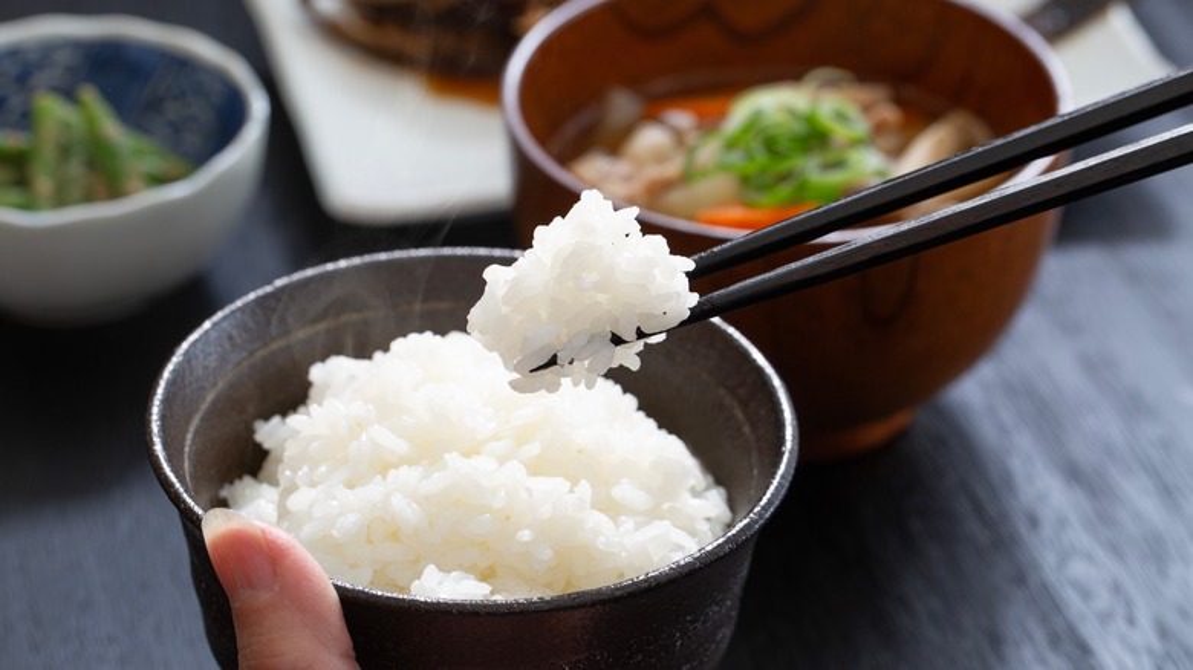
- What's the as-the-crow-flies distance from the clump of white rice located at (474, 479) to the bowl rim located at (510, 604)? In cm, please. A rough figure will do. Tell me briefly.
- Close to 3 centimetres.
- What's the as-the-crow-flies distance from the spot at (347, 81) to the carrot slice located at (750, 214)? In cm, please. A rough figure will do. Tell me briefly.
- Close to 19 centimetres.
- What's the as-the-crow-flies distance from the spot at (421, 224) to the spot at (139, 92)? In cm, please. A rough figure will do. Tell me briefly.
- Close to 10 centimetres.
